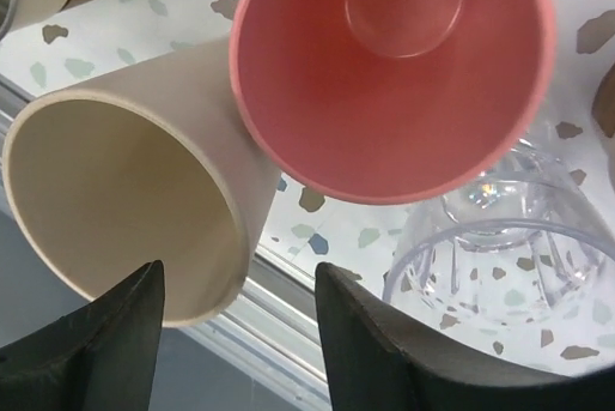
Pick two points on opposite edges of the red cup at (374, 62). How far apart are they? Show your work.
Actual span ≈ 7.7 cm
Edges: (231, 62), (553, 62)
Span in pixels = 553 - 231 = 322 px
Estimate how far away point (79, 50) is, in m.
0.270
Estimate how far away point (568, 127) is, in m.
0.205
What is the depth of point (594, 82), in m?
0.192
